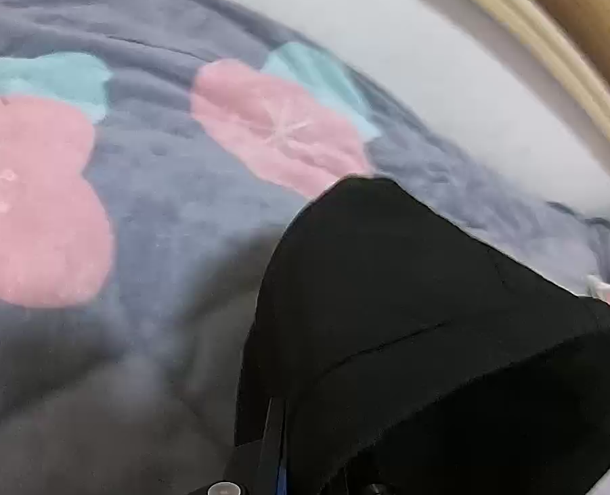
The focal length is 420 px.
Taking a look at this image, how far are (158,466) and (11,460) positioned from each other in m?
0.08

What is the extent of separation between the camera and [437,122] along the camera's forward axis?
61.4 cm

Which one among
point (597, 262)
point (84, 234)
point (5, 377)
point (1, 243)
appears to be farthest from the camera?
point (597, 262)

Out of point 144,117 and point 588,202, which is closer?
point 144,117

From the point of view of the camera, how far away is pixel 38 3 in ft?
1.06

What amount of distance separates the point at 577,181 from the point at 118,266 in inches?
31.75

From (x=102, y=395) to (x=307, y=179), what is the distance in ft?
0.89

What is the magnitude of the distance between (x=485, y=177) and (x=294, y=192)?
1.213ft

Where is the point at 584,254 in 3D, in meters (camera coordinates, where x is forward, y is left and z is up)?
(0.678, -0.538, 0.003)

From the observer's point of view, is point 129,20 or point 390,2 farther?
point 390,2

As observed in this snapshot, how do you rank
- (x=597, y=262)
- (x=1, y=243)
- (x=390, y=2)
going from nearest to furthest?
(x=1, y=243) → (x=390, y=2) → (x=597, y=262)

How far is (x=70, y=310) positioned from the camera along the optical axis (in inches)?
8.15

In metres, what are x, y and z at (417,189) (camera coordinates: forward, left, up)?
(0.488, -0.134, 0.071)

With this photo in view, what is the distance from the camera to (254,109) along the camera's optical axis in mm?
402

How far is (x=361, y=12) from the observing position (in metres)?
0.48

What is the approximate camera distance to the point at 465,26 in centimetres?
48.2

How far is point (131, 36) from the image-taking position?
0.36 metres

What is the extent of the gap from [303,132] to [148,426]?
324 mm

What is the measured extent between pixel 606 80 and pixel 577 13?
136 mm

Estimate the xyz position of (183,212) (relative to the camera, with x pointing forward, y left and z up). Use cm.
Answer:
(29.0, 8.6, 2.6)

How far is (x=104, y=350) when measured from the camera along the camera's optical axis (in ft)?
0.68

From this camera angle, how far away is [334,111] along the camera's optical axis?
47.3 cm

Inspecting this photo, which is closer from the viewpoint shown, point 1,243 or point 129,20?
point 1,243
